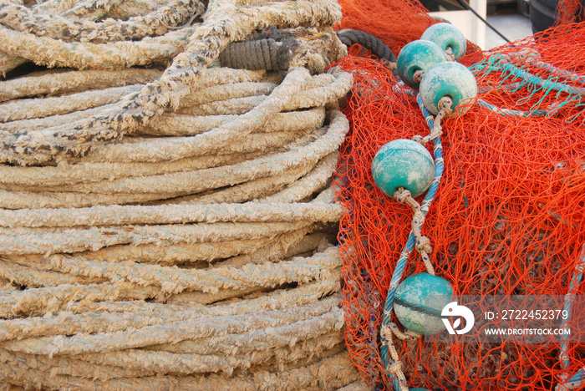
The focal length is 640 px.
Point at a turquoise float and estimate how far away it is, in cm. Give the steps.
Position in the image: (403, 167)
Edge pixels: (372, 167), (434, 168)
Apparent span = sqrt((434 - 372)^2 + (168 - 167)^2) = 62 px
Physical span ≈ 10.5 cm
Distance = focal length * physical span / apparent span = 640 * 10.5 / 62 = 108.4 cm
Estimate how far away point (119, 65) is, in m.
1.171
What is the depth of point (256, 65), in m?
1.231
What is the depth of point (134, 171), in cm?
106.9
